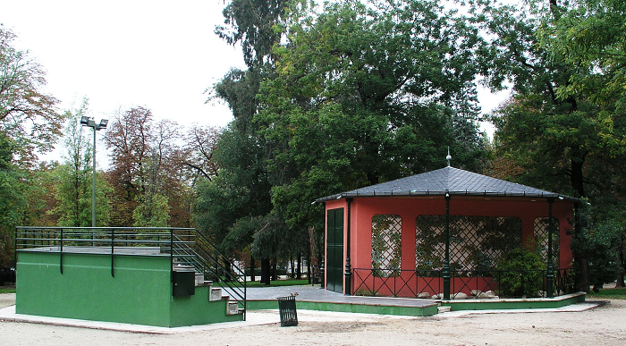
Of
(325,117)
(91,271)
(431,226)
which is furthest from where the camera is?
(325,117)

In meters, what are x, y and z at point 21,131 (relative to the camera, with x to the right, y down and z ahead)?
(-14.96, -2.11, 31.00)

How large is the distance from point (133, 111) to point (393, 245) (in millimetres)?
25304

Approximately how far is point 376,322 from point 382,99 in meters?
14.7

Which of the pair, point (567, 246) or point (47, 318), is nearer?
point (47, 318)

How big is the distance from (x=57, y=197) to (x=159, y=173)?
6.95m

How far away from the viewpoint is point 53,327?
11.6 meters

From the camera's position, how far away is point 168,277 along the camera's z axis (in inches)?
444

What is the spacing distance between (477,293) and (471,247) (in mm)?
1271

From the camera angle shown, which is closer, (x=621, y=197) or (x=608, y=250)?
(x=608, y=250)

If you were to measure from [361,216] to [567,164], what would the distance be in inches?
504

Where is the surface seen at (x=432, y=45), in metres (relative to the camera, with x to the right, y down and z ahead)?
(5.13, -5.49, 25.89)

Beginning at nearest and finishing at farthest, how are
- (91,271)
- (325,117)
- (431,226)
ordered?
(91,271) → (431,226) → (325,117)

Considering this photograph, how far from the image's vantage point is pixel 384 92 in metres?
25.1

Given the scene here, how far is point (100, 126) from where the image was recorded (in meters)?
22.1

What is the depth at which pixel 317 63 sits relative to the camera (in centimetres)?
2548

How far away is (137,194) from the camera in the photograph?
35750 millimetres

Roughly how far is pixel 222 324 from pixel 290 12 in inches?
707

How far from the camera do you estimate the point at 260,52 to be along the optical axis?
2953 centimetres

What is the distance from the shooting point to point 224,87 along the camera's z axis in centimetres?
2975

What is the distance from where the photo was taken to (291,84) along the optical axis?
26.4 metres

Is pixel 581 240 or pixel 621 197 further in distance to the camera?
pixel 621 197

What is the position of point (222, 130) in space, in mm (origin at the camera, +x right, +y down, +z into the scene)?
(-4996, -2313, 33188)
